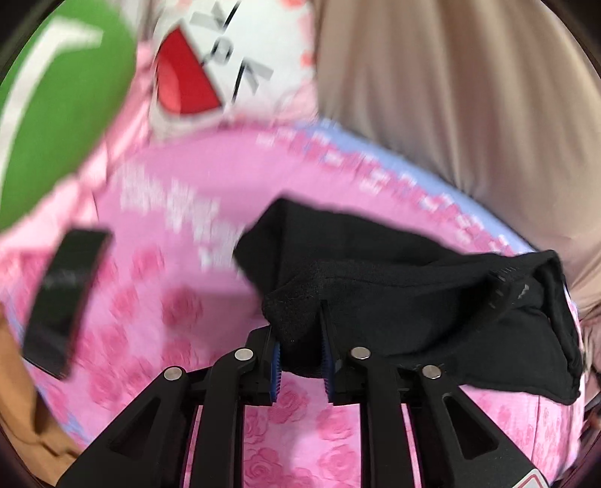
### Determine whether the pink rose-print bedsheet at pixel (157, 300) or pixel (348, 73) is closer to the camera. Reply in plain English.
The nearer one is the pink rose-print bedsheet at pixel (157, 300).

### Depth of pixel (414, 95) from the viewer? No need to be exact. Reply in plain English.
It's about 40cm away.

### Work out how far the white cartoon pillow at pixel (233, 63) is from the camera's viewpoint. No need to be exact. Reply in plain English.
About 33cm.

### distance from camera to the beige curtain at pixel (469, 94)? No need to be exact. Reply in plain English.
It's 30cm away.

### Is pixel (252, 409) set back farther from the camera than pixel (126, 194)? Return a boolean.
false

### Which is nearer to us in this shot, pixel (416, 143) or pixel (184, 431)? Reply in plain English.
Going with pixel (184, 431).

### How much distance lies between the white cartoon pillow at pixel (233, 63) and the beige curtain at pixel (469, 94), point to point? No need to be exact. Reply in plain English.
That's roughly 48cm.

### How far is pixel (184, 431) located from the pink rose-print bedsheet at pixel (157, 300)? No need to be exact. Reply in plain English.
Around 18cm.

